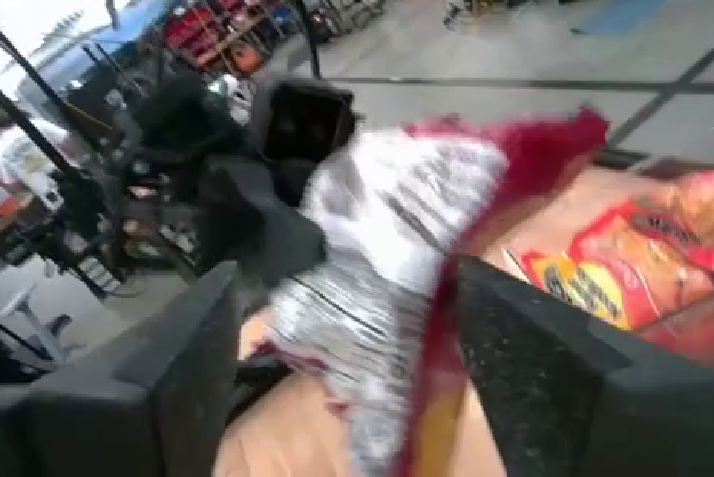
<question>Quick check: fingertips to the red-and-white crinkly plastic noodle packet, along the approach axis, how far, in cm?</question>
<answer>Along the gripper's pointing direction, the red-and-white crinkly plastic noodle packet lies ahead of the fingertips by 2.8 centimeters.</answer>
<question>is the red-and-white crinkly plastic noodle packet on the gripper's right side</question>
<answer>yes</answer>
